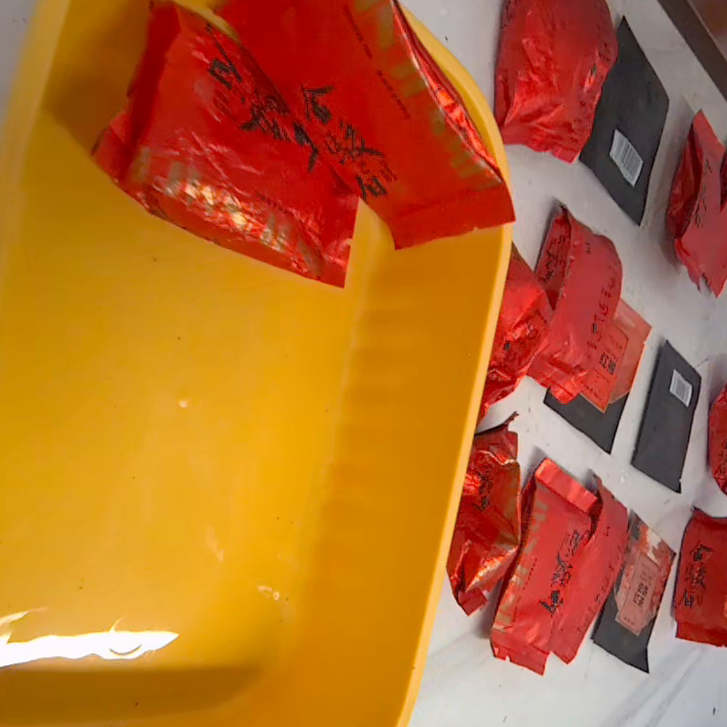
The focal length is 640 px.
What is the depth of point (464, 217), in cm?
24.1
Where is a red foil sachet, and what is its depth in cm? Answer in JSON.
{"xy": [202, 148], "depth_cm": 19.9}
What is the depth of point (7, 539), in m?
0.196
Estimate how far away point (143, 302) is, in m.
0.216
